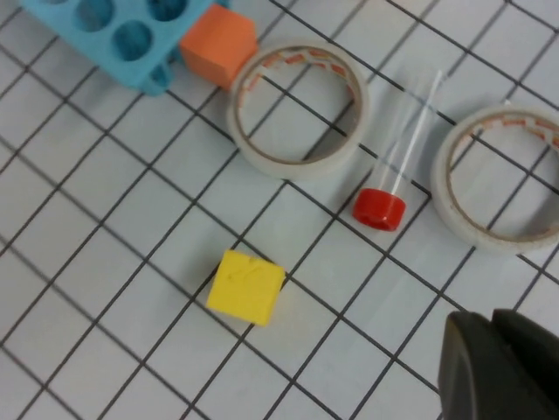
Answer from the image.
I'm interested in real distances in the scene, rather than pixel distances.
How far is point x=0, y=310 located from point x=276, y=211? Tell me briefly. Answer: Around 183 millimeters, point to point.
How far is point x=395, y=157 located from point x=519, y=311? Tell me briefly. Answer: Around 117 millimeters, point to point.
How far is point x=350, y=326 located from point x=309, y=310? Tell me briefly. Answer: Around 26 millimeters, point to point.
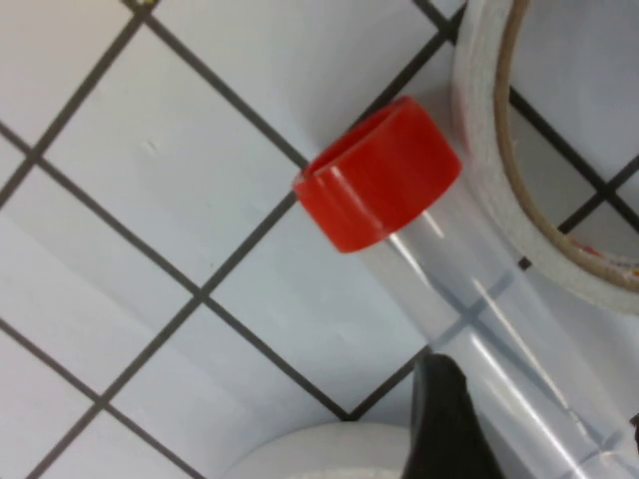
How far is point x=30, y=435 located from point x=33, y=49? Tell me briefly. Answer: Around 92 millimeters, point to point.
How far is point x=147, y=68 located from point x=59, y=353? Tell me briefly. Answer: Around 70 millimeters, point to point.
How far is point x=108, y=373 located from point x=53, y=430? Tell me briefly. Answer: Around 22 millimeters, point to point.
